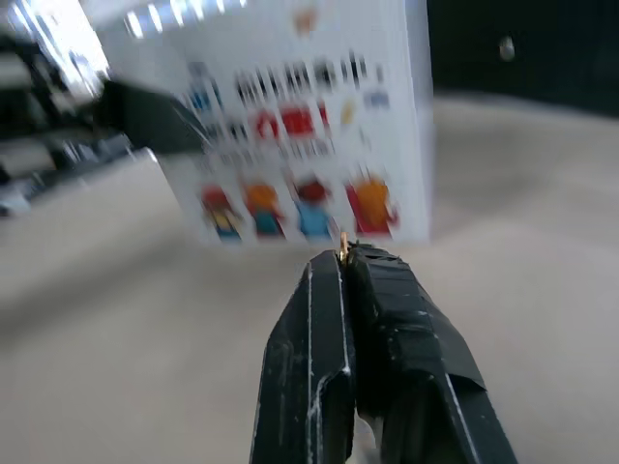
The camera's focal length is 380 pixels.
Taking depth into account, what's the distance between pixel x=182, y=192 and pixel x=274, y=32? 119 mm
Depth reading at pixel x=182, y=192? 249 mm
Less than 30 mm from the camera: is that where pixel x=390, y=333 is? (yes/no) no
Give the 3D distance separating pixel x=454, y=241 and pixel x=390, y=333. 164 mm
Estimate how far pixel x=577, y=87 lies from pixel x=320, y=300 in the physical scene. 318 mm
